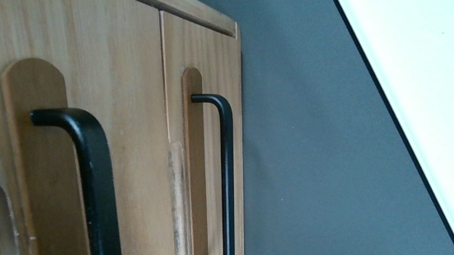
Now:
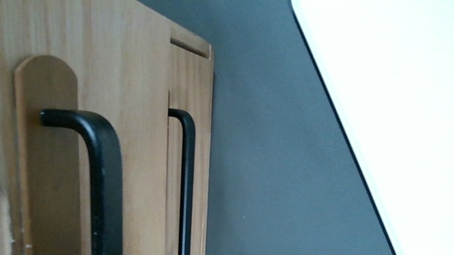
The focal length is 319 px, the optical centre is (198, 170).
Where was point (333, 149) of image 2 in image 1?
[375, 122]
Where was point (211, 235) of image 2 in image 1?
[249, 220]
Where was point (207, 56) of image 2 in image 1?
[233, 35]
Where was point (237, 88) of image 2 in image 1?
[267, 66]
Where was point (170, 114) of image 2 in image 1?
[205, 100]
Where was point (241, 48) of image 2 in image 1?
[269, 23]
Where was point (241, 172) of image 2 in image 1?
[276, 153]
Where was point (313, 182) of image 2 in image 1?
[355, 158]
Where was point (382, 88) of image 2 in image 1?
[430, 51]
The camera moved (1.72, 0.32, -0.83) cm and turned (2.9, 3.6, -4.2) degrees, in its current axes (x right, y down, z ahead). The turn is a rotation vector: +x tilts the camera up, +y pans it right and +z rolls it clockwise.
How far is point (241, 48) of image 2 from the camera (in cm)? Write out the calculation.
In image 1: (269, 23)
Lens distortion: small
With the camera's turn undone = (269, 23) rotated by (-2.9, -3.6, 4.2) degrees = (257, 48)
Disparity in x = 257 - 241 = 16 px
Pixels from centre = 257 - 198 = 59 px
Depth = (focal length * move right - pixels from centre * move ahead) / disparity = (319 * 1.72 - 59 * (-0.83)) / 16 = (548.68 - (-48.97)) / 16 = 597.65 / 16 = 37.4 cm
